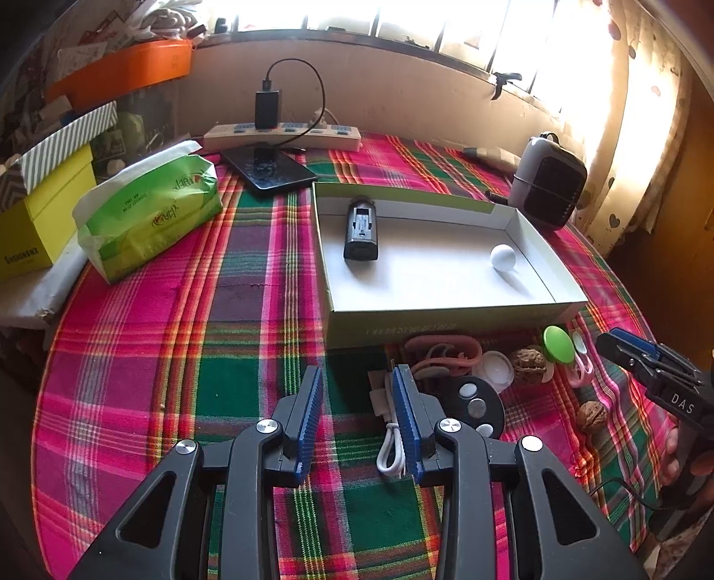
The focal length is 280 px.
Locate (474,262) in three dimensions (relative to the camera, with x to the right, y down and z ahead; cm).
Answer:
(11.3, -3.9, 24.4)

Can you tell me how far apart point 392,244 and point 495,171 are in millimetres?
437

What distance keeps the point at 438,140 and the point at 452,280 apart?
499mm

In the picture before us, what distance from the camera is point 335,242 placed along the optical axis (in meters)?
0.23

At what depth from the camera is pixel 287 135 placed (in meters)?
0.35

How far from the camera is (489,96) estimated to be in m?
0.45

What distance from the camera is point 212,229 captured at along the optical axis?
21.7 cm

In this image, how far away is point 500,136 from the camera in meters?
0.53

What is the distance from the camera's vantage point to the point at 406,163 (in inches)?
15.62

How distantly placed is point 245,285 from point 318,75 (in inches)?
17.34

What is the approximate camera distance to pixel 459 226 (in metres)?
0.28

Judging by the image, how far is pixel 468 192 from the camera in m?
0.36

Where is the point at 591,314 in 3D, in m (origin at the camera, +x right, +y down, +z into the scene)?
(0.280, 0.013, 0.238)

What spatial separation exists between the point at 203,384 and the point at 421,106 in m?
0.63

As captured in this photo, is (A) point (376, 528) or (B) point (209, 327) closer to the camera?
(A) point (376, 528)

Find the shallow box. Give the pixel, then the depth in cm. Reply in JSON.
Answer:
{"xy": [446, 308], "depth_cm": 14.9}

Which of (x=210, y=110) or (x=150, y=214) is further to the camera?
(x=210, y=110)

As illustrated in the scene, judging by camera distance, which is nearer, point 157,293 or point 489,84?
point 157,293
